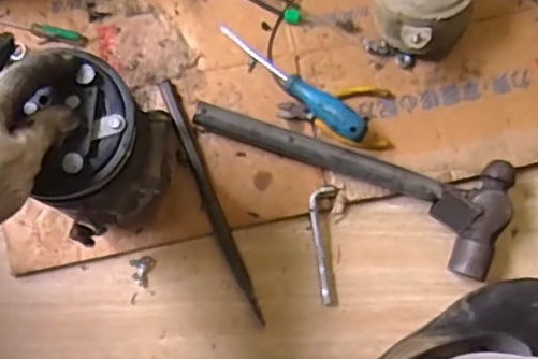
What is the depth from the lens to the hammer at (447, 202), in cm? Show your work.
Opposite edges: (193, 121), (507, 226)
Physical size parallel to the image plane: about 33.4 cm
Apparent size = sqrt((507 - 193)^2 + (226 - 121)^2) = 331 px
Focal length: about 650 px
Distance = focal length * physical size / apparent size = 650 * 33.4 / 331 = 65.6 cm
